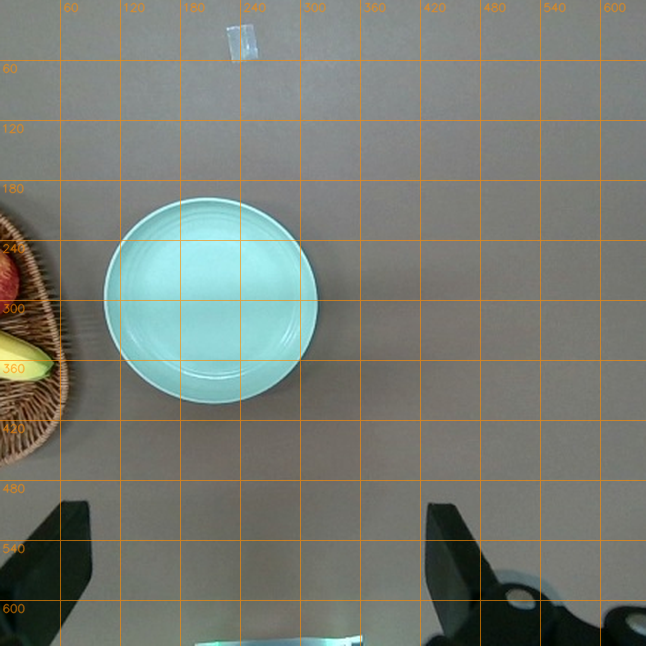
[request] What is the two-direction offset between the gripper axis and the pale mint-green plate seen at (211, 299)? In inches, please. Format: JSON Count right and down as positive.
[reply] {"right_in": -2.8, "down_in": -1.2}
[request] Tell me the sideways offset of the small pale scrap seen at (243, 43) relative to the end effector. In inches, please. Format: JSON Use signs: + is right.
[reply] {"right_in": -1.4}
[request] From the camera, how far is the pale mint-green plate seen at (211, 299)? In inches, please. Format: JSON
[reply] {"value_in": 21.7}
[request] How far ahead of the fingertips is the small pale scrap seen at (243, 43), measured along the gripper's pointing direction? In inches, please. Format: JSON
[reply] {"value_in": 14.2}
